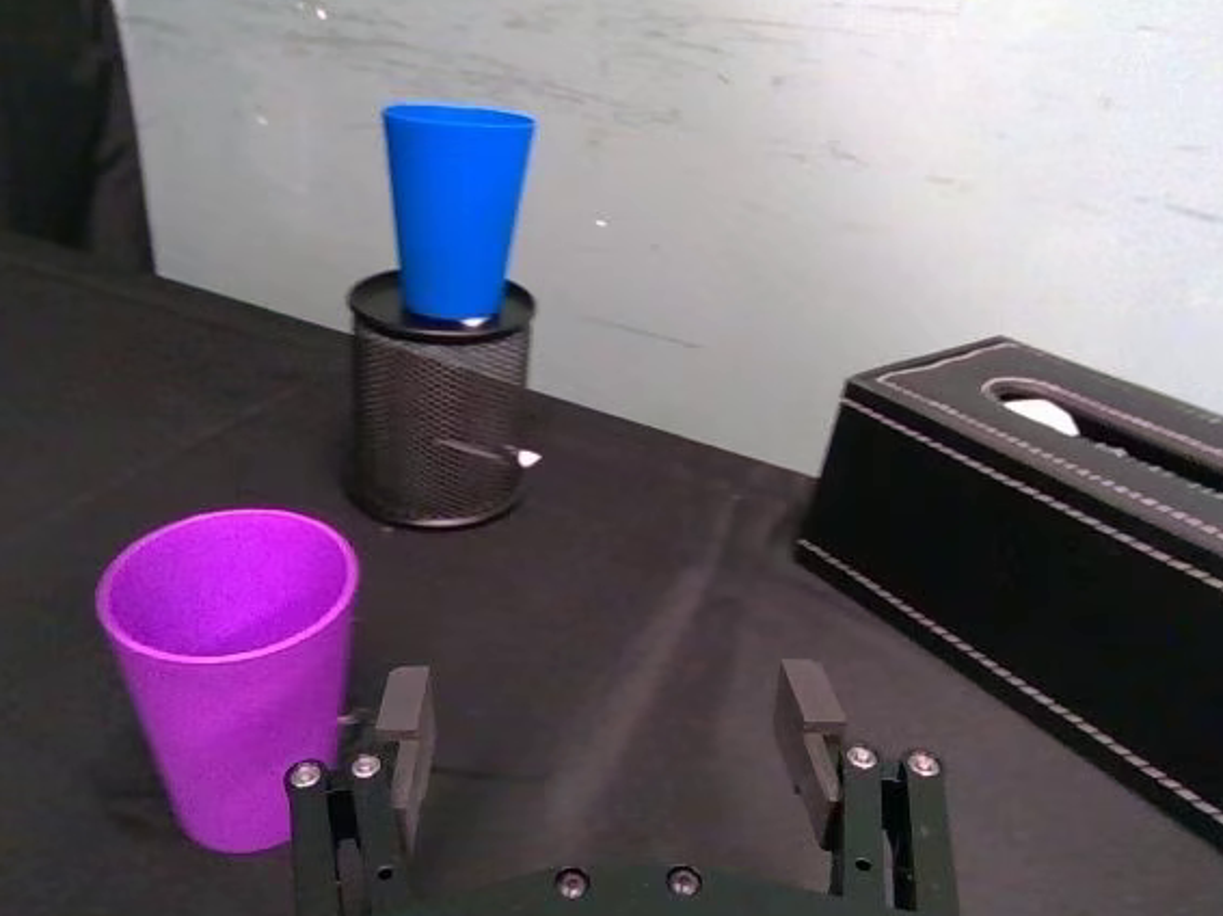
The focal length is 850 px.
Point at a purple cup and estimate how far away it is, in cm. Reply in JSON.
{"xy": [225, 610], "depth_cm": 26.0}
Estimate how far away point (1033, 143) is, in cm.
58.6
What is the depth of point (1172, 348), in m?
0.59
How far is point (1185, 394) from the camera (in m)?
0.60
